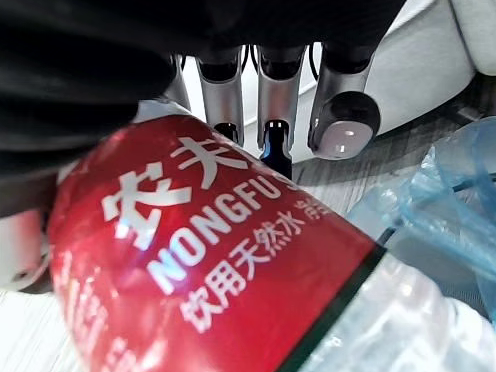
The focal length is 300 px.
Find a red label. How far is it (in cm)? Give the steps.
Location: (196, 264)
Edge pixels: (66, 180), (287, 354)
Size in the image = sqrt((287 - 66)^2 + (354 - 180)^2) = 281 px
Physical size: about 6.5 cm
Distance from the camera = focal length * physical size / size in the image = 300 * 6.5 / 281 = 6.9 cm
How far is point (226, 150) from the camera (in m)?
0.08
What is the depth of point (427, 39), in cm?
34.0
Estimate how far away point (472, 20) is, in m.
0.32
